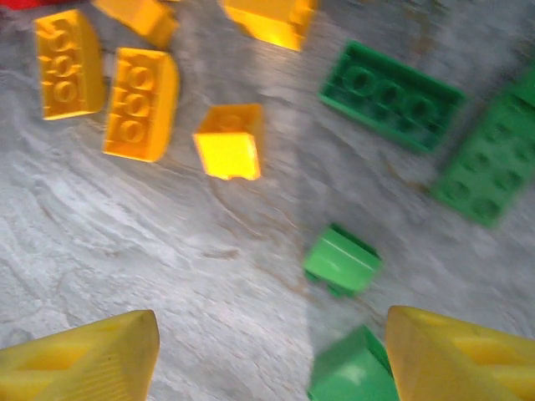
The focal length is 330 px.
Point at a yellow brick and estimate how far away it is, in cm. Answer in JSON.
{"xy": [229, 137], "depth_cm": 17.1}
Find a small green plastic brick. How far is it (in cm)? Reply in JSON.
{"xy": [410, 106], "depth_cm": 16.0}
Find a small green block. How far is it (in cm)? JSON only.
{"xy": [352, 371], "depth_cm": 15.9}
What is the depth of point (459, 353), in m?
0.064
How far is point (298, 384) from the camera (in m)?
0.198
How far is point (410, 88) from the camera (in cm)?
16.3
